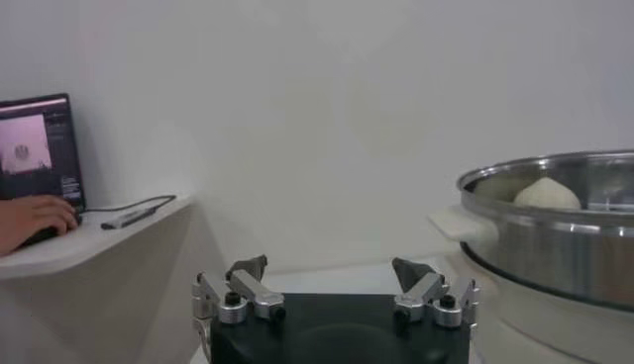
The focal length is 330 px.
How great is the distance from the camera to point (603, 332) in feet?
0.803

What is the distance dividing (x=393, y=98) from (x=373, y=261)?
0.350 metres

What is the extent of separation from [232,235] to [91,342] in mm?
497

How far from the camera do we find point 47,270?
39.0cm

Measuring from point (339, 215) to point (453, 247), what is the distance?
0.257 meters

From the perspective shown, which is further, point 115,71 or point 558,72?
point 115,71

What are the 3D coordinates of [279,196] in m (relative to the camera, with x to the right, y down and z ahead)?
(-0.085, 0.029, 0.716)

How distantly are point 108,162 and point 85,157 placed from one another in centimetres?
5.5

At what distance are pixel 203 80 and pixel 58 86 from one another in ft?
1.090

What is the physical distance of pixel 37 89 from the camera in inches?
28.34

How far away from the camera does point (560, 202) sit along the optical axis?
0.394 m

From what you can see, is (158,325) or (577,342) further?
(158,325)

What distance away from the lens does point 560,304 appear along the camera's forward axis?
0.859ft

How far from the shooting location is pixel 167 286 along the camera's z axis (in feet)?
2.569

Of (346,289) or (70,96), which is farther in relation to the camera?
(70,96)

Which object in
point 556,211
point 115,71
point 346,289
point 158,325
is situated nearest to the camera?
point 556,211

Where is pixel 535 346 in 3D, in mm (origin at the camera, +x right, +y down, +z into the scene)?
(198, 149, 295)

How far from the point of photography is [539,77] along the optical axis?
2.088ft

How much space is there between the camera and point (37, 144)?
0.694 m

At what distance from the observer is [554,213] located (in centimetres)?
25.3

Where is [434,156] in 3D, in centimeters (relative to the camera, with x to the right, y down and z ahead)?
(24.1, -5.5, 67.7)

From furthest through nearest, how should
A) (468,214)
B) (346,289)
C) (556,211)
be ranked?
(346,289)
(468,214)
(556,211)

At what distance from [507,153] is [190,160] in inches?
26.52
